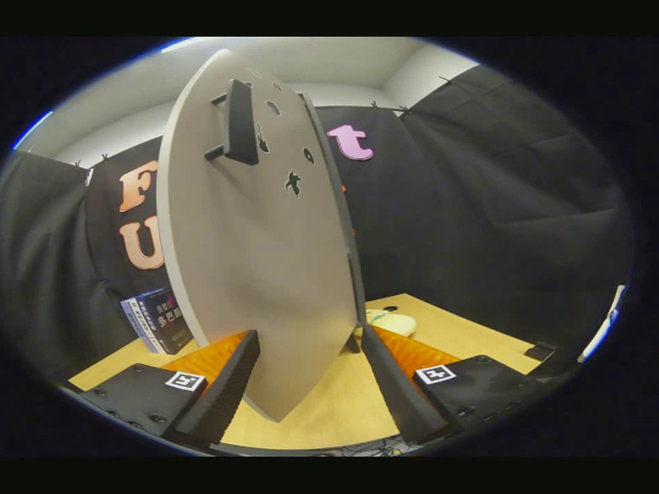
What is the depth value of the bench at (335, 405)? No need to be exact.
0.33 m
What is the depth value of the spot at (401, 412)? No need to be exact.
0.07 m
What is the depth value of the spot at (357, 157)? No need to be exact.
1.10 m
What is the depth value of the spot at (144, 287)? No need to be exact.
0.85 m
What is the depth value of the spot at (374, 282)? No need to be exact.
1.15 m
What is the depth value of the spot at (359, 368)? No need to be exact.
0.46 m
